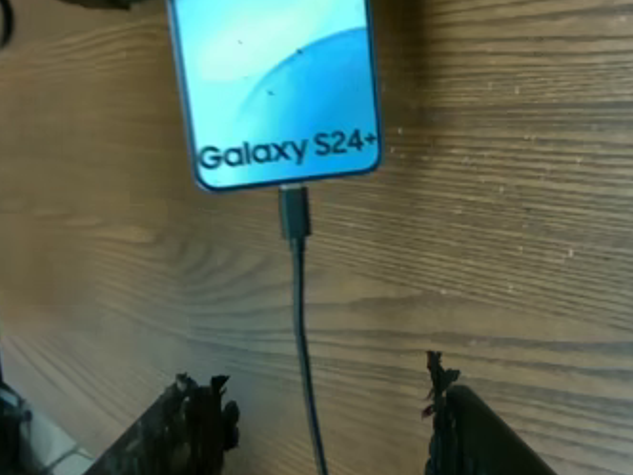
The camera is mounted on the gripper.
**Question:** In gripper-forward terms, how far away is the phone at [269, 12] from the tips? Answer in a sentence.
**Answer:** Counting only the direction the gripper points, the phone at [269, 12] is ahead of the jaw tips by 0.167 m.

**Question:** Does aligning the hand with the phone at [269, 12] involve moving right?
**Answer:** no

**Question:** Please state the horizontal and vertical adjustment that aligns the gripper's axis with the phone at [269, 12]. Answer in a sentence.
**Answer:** In gripper coordinates, pointing the fingers straight at the phone at [269, 12] calls for a shift of 0.025 m to the left and 0.035 m up.

